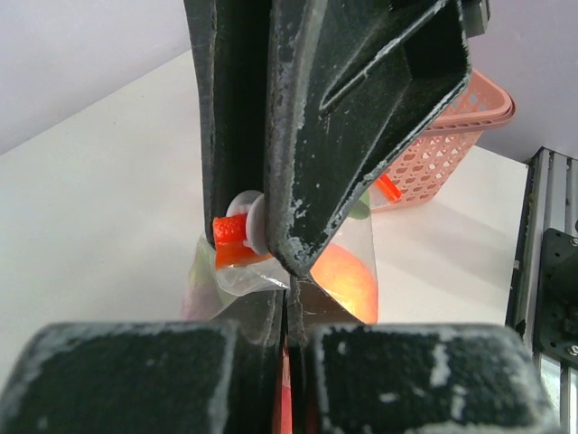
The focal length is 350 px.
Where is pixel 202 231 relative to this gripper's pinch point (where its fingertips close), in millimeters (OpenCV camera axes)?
(-112, 0, 303)

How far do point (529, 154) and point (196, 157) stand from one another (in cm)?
60.7

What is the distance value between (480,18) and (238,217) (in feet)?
0.291

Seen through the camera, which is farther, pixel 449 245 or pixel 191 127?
pixel 191 127

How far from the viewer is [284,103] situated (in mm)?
70

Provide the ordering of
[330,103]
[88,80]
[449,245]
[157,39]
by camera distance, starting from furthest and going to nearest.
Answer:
[157,39] → [88,80] → [449,245] → [330,103]

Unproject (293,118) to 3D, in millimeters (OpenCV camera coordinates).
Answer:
(0, -20, 71)

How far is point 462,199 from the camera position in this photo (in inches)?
21.11

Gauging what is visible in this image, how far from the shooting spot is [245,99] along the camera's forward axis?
8.6 centimetres

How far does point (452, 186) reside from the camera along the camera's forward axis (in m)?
0.552

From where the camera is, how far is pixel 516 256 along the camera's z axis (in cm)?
47.5

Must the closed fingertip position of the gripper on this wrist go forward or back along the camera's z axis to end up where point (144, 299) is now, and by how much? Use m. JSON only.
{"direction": "forward", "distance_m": 0.238}

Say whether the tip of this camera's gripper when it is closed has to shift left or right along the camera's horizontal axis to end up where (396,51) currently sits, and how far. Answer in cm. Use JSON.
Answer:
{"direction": "right", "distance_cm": 3.1}

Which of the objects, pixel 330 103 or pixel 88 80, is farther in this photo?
pixel 88 80

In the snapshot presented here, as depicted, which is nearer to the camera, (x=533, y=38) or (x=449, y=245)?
(x=449, y=245)

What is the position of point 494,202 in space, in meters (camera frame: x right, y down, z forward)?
(0.313, -0.023, 0.538)

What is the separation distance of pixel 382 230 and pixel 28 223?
45.8 centimetres

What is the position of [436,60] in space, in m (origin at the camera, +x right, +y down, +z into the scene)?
(0.041, -0.045, 0.100)

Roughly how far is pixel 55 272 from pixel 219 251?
1.339 feet

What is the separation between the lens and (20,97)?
0.512 metres

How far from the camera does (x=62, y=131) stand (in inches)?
21.74

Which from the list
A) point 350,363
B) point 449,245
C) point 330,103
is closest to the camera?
point 350,363

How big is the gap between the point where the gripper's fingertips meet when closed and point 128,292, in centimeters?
30.8

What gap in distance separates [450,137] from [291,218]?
37.7 cm

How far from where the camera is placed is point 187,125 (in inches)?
23.15

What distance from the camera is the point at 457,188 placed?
55.0cm

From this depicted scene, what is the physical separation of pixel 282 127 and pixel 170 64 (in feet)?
2.442
